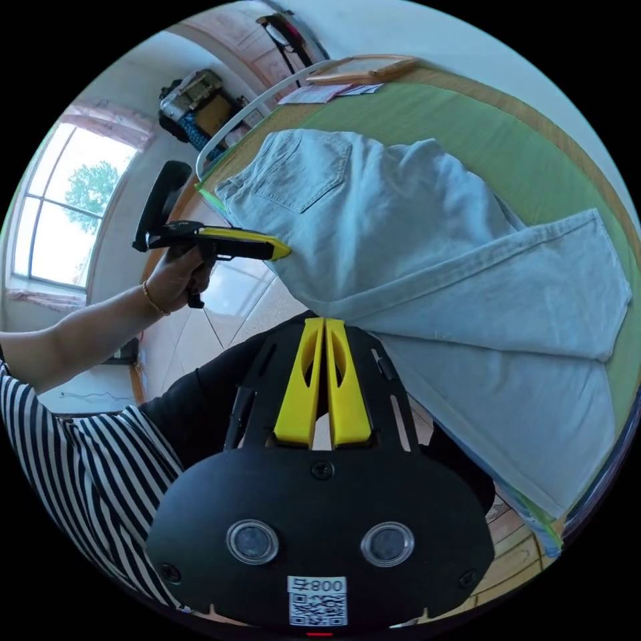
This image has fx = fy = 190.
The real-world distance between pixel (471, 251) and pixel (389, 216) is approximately 14.0 centimeters.
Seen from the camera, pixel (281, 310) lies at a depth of 113.8 centimeters.
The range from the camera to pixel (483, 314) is 20.6 centimeters.
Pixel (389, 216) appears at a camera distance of 26.5 centimeters.
